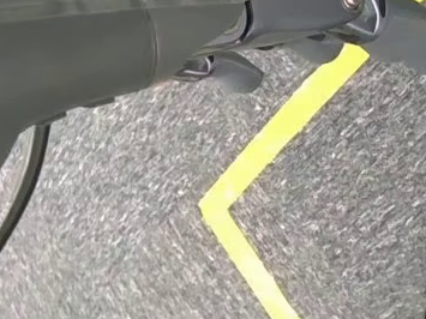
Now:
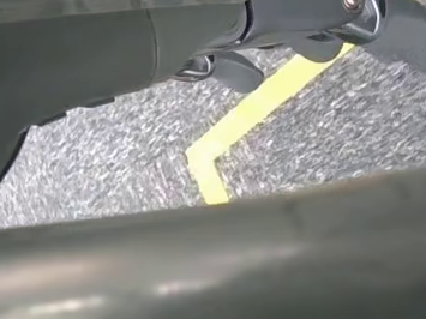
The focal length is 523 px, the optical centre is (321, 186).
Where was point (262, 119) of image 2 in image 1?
[271, 159]
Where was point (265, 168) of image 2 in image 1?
[283, 208]
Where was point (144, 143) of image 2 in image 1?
[154, 201]
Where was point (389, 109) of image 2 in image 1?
[401, 130]
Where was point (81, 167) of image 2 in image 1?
[92, 235]
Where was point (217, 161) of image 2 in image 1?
[232, 209]
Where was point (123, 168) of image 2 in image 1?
[135, 230]
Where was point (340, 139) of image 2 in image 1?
[355, 168]
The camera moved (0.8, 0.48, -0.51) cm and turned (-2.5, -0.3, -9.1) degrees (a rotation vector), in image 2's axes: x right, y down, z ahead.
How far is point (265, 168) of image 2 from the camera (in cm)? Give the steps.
Same point in image 1: (283, 208)
Lens distortion: small
With the camera's turn undone = (283, 208) rotated by (2.5, 0.3, 9.1) degrees = (285, 179)
Shift in x = 285 - 265 = 20 px
Pixels from centre = 285 - 321 = -36 px
Depth = (focal length * move right - pixels from centre * move ahead) / shift = (523 * 0.8 - (-36) * (-0.51)) / 20 = (418.4 - 18.36) / 20 = 400.04 / 20 = 20.0 cm
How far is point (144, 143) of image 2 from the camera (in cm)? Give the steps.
Same point in image 1: (154, 201)
Lens distortion: small
With the camera's turn undone = (154, 201) rotated by (2.5, 0.3, 9.1) degrees = (158, 152)
Shift in x = 158 - 144 = 14 px
Pixels from centre = 158 - 321 = -163 px
Depth = (focal length * move right - pixels from centre * move ahead) / shift = (523 * 0.8 - (-163) * (-0.51)) / 14 = (418.4 - 83.13) / 14 = 335.27 / 14 = 23.9 cm
